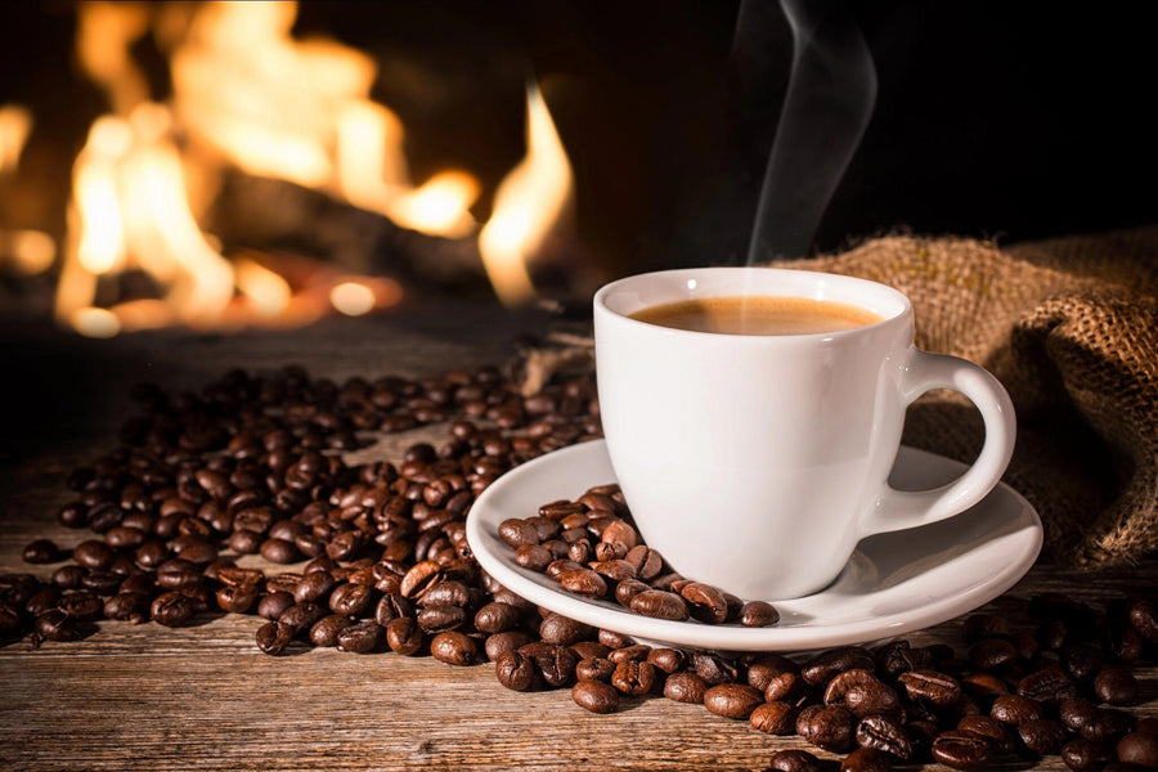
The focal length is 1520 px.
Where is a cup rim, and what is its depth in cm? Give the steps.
Position in the image: (803, 275)
Edge pixels: (595, 296), (911, 304)
Span in the image = √((911 − 595)² + (304 − 296)²) = 316 px
Actual span ≈ 7.1 cm
Depth = focal length × actual span / span in the image = 1520 × 7.1 / 316 = 34.2 cm
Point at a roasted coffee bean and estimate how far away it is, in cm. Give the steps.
Position in the image: (836, 664)
Edge pixels: (800, 673), (871, 654)
Span in the image = √((871 − 800)² + (673 − 654)²) = 73 px
Actual span ≈ 1.5 cm
Depth = focal length × actual span / span in the image = 1520 × 1.5 / 73 = 31.2 cm
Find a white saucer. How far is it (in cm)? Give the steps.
Position in the image: (809, 622)
Edge pixels: (474, 548), (1022, 571)
Span in the image = √((1022 − 474)² + (571 − 548)²) = 548 px
Actual span ≈ 12.1 cm
Depth = focal length × actual span / span in the image = 1520 × 12.1 / 548 = 33.6 cm
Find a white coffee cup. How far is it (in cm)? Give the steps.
Position in the image: (776, 430)
Edge pixels: (602, 403), (1008, 461)
Span in the image = √((1008 − 602)² + (461 − 403)²) = 410 px
Actual span ≈ 8.8 cm
Depth = focal length × actual span / span in the image = 1520 × 8.8 / 410 = 32.6 cm
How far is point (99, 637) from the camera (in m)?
0.356
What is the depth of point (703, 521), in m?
0.332
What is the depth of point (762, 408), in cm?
31.6
